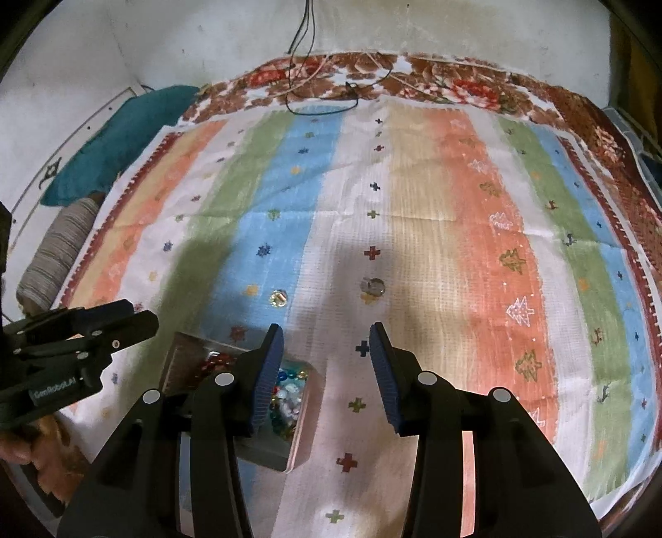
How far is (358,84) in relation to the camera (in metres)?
0.588

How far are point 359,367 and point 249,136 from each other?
538 mm

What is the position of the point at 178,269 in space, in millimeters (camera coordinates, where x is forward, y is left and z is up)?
(335, 227, 2)

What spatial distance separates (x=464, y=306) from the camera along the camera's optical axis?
0.253 m

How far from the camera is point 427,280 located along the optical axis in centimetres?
27.5

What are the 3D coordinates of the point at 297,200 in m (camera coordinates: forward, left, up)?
(0.367, 0.048, 0.103)

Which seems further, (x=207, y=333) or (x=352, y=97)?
(x=352, y=97)

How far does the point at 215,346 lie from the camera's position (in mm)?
211

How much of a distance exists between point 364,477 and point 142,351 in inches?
12.06

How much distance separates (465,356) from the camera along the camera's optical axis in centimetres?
22.2

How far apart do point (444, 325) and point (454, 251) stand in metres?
0.098

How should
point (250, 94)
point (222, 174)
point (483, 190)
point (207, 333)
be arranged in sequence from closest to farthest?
point (207, 333) < point (483, 190) < point (222, 174) < point (250, 94)

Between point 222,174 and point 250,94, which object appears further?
point 250,94

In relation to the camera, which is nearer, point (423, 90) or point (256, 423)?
point (256, 423)

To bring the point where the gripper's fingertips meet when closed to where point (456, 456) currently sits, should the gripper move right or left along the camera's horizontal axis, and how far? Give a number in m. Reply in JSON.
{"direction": "right", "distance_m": 0.030}

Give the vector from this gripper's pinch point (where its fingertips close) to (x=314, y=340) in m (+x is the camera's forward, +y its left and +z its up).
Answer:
(0.129, 0.018, -0.036)

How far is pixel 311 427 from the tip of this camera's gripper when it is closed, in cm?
12.8

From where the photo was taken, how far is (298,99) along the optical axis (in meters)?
0.598

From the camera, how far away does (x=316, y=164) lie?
0.417 metres

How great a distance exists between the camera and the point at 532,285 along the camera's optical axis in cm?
24.8

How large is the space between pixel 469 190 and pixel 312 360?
1.089 ft

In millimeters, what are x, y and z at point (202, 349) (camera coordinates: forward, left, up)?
(237, 136, -84)

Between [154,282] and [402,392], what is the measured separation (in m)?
0.390

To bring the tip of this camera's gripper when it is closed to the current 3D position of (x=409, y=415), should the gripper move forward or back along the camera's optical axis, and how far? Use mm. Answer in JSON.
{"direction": "back", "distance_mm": 63}

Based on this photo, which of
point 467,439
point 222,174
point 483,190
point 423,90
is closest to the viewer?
point 467,439

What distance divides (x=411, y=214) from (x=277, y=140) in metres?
0.337

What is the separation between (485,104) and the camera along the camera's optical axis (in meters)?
0.496
